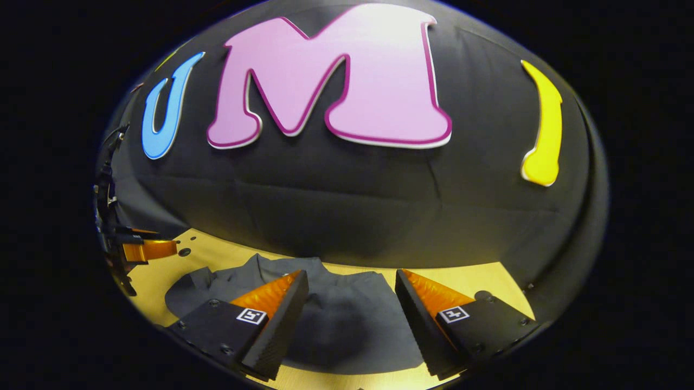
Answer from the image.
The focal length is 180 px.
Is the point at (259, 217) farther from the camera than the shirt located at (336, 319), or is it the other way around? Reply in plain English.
Of the point at (259, 217) and the shirt located at (336, 319), the camera is farther from the point at (259, 217).
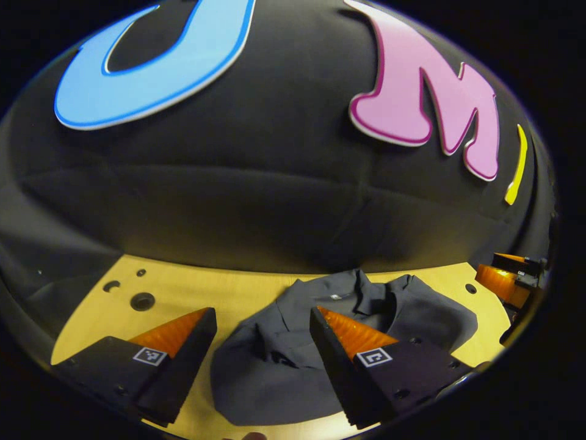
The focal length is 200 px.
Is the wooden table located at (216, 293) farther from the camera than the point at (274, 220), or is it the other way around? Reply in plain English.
Of the wooden table located at (216, 293) and the point at (274, 220), the camera is farther from the wooden table located at (216, 293).
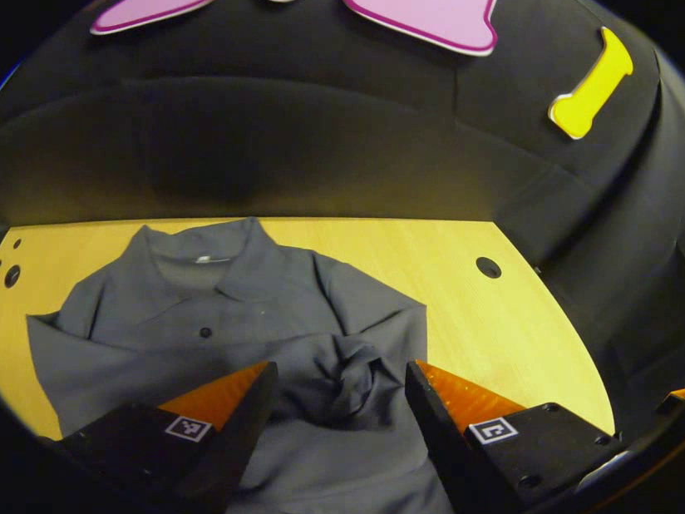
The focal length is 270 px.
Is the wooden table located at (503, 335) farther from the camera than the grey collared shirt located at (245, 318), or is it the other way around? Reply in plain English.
Of the wooden table located at (503, 335) and the grey collared shirt located at (245, 318), the camera is farther from the wooden table.
